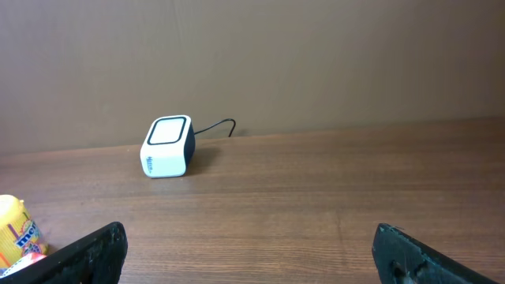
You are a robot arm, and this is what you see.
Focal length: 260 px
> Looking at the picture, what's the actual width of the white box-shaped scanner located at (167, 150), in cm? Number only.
10.1
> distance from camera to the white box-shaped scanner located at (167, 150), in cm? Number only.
48.8
